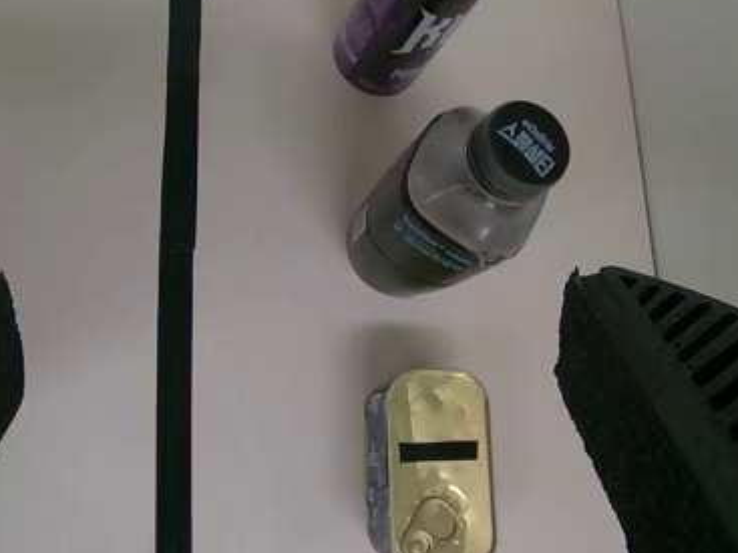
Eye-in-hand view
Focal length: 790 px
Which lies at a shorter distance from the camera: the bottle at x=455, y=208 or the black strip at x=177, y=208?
the bottle
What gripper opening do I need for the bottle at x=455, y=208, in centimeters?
~6.9 centimeters
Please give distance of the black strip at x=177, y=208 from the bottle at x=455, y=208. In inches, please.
~6.8 inches
